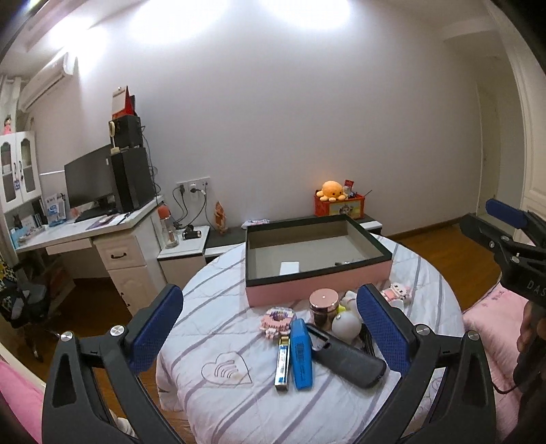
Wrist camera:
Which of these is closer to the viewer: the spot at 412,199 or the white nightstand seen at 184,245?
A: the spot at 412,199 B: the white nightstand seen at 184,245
B: the white nightstand seen at 184,245
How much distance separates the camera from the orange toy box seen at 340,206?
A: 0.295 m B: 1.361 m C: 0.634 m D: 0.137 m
B: 1.361 m
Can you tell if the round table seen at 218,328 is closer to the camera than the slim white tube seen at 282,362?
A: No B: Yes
A: No
